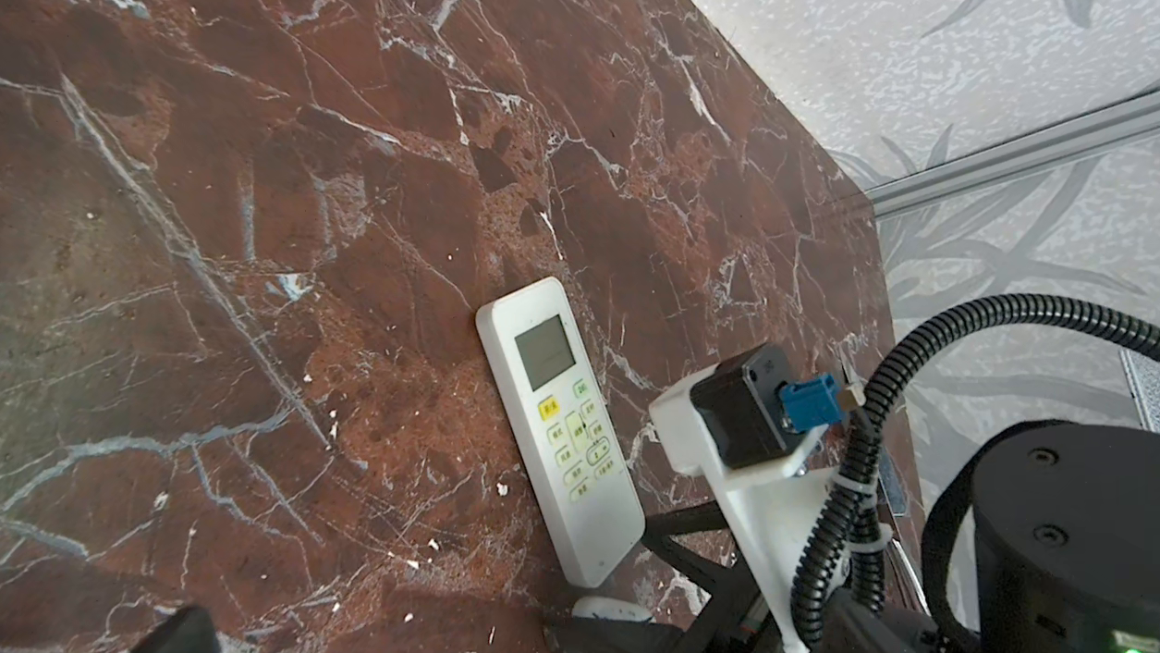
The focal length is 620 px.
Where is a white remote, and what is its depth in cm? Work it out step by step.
Position in the image: (526, 326)
Edge pixels: (514, 292), (612, 569)
Apparent size = sqrt((612 - 514)^2 + (569 - 292)^2) = 294 px
True size ≈ 13.0 cm
Depth = focal length * true size / apparent size = 620 * 13.0 / 294 = 27.4 cm
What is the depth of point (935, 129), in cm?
74.6
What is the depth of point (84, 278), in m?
0.186
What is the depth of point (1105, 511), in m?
0.146
